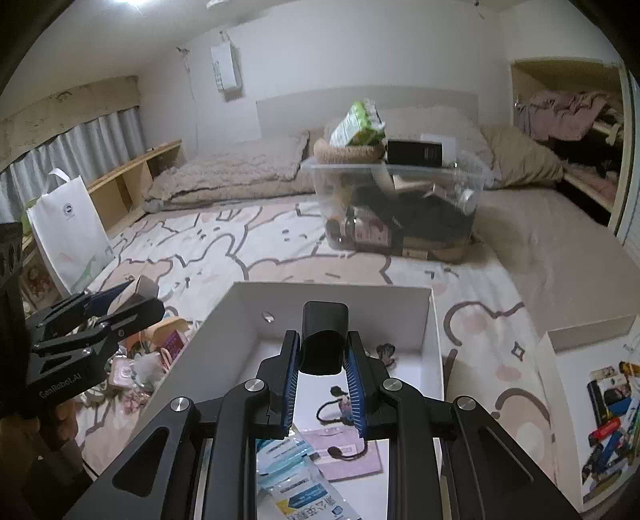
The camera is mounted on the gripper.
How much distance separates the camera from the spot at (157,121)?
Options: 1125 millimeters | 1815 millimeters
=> 1125 millimeters
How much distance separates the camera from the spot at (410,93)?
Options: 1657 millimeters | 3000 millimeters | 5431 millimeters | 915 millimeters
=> 915 millimeters
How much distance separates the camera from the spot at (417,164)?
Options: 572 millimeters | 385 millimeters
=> 385 millimeters
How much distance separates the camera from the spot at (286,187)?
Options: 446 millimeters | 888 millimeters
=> 888 millimeters
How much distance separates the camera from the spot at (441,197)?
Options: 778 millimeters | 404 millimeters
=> 404 millimeters
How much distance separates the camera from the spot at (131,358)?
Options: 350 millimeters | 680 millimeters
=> 350 millimeters
